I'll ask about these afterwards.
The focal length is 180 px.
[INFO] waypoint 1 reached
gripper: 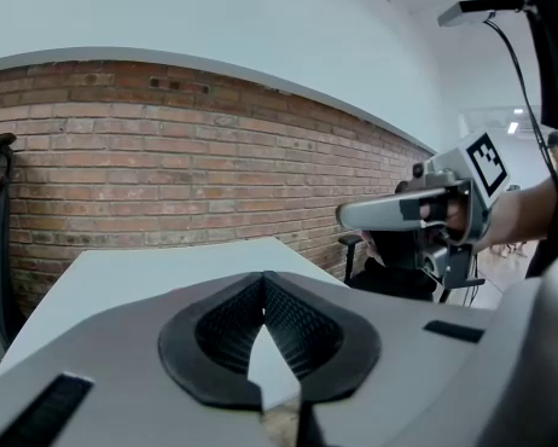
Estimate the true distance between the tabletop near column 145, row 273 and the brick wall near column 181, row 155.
~16 inches
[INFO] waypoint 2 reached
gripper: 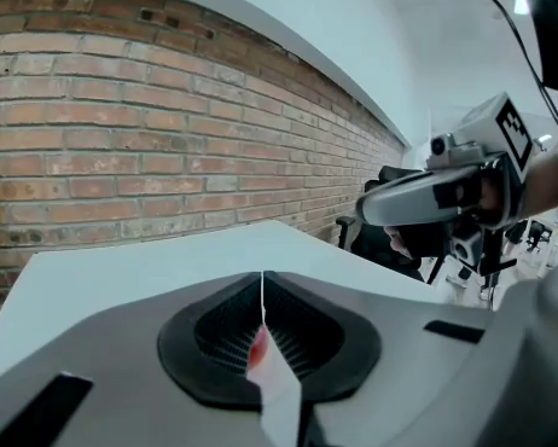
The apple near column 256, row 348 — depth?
~7 inches
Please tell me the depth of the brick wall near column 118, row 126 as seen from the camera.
~11 inches
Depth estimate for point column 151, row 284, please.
~12 inches
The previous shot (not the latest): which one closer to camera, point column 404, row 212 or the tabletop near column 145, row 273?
point column 404, row 212
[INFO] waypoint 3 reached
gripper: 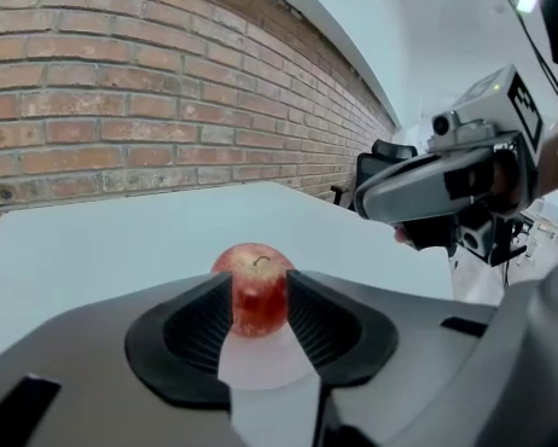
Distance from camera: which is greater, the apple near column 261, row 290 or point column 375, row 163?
point column 375, row 163
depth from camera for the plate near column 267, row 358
~6 inches
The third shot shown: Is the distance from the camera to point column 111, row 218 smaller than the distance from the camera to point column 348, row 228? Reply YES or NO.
YES
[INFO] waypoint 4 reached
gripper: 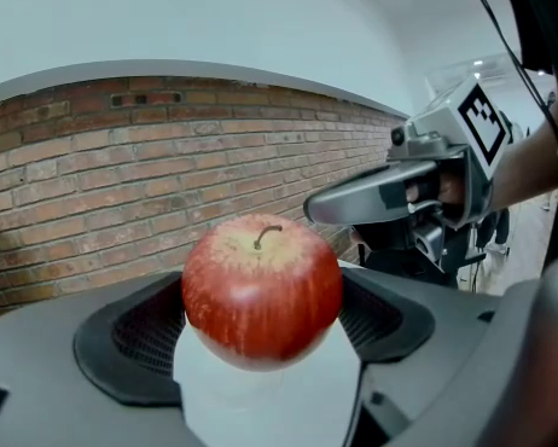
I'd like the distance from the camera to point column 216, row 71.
~17 inches
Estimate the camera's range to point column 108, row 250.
~16 inches
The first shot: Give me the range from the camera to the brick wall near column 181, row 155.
~22 inches
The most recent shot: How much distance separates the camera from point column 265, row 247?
~3 inches
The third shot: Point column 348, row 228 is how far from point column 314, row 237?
~4 inches
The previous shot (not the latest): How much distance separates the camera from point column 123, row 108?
~10 inches
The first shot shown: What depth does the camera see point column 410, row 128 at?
~45 inches
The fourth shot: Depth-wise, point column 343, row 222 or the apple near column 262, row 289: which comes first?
the apple near column 262, row 289
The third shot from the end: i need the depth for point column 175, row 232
~19 inches
